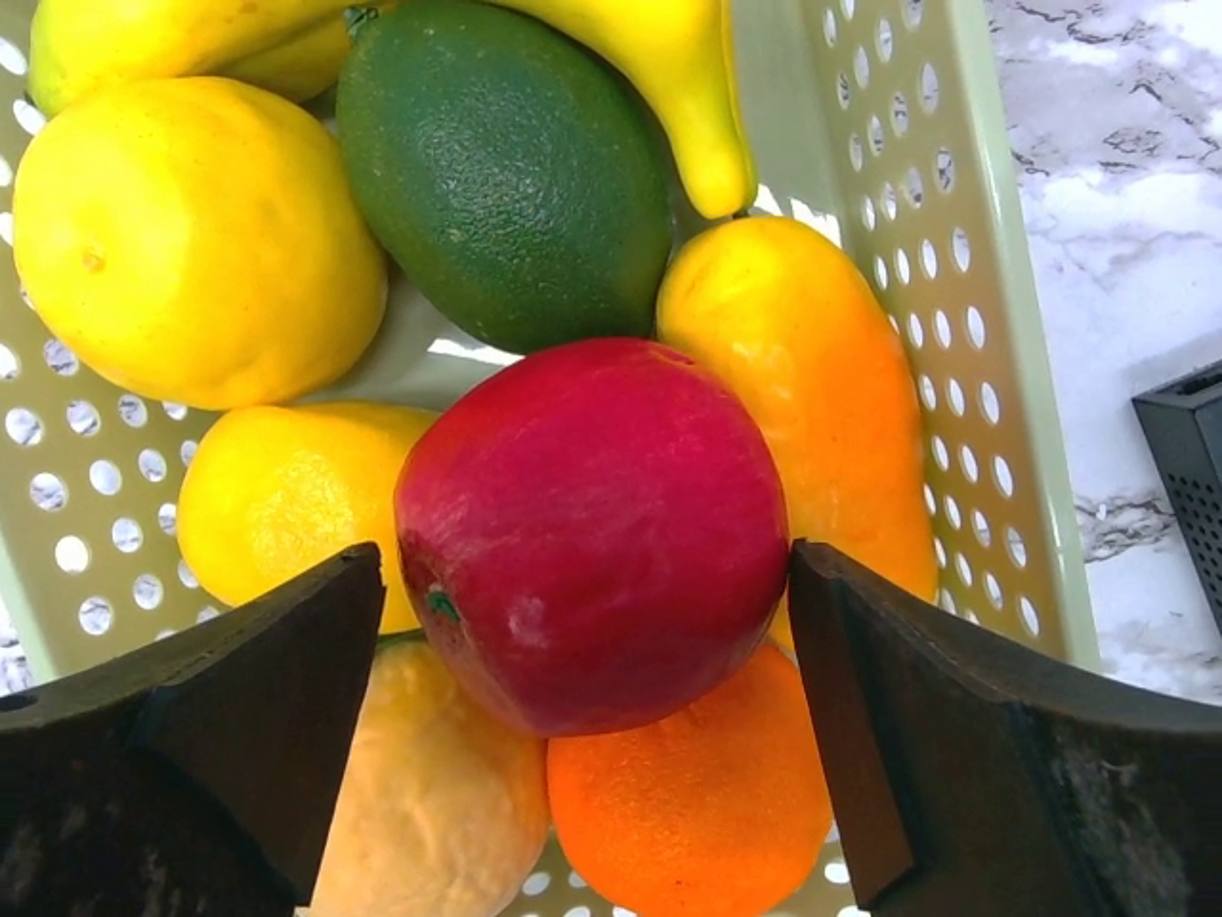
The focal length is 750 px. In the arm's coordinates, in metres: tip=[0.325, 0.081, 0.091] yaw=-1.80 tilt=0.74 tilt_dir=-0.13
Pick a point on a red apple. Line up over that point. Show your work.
Red apple: at (592, 507)
Where the gripper would land: (587, 562)
Offset right in the image ≈ 0.005 m
Offset up in the image ≈ 0.017 m
Image right, in the arm's axes = (cos(yaw), sin(yaw)) = (cos(-1.80), sin(-1.80)) = (-0.227, -0.974)
Image up, in the arm's axes = (-sin(yaw), cos(yaw)) = (0.974, -0.227)
Move = offset right · image right + offset up · image up = 0.005 · (-0.227, -0.974) + 0.017 · (0.974, -0.227) = (0.015, -0.009) m
Goal = tip + move = (0.325, 0.081) + (0.015, -0.009) = (0.340, 0.072) m
Distance to move = √(0.015² + (-0.009)²) = 0.017 m
Lined up already (within 0.02 m)? 0.017 < 0.02, so yes
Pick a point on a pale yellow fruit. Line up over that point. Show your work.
Pale yellow fruit: at (440, 830)
Where the gripper would land: (587, 562)
Offset right in the image ≈ -0.036 m
Offset up in the image ≈ -0.065 m
Image right, in the arm's axes = (cos(yaw), sin(yaw)) = (cos(-1.80), sin(-1.80)) = (-0.227, -0.974)
Image up, in the arm's axes = (-sin(yaw), cos(yaw)) = (0.974, -0.227)
Move = offset right · image right + offset up · image up = -0.036 · (-0.227, -0.974) + (-0.065) · (0.974, -0.227) = (-0.055, 0.050) m
Goal = tip + move = (0.325, 0.081) + (-0.055, 0.050) = (0.270, 0.131) m
Distance to move = √((-0.055)² + 0.050²) = 0.074 m
Lined up already (within 0.02 m)? 0.074 ≥ 0.02, so no
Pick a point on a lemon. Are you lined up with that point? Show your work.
Lemon: at (197, 249)
Where the gripper would land: (587, 562)
Offset right in the image ≈ -0.077 m
Offset up in the image ≈ 0.063 m
Image right, in the arm's axes = (cos(yaw), sin(yaw)) = (cos(-1.80), sin(-1.80)) = (-0.227, -0.974)
Image up, in the arm's axes = (-sin(yaw), cos(yaw)) = (0.974, -0.227)
Move = offset right · image right + offset up · image up = -0.077 · (-0.227, -0.974) + 0.063 · (0.974, -0.227) = (0.079, 0.061) m
Goal = tip + move = (0.325, 0.081) + (0.079, 0.061) = (0.404, 0.142) m
Distance to move = √(0.079² + 0.061²) = 0.100 m
Lined up (within 0.02 m)? 0.100 ≥ 0.02, so no
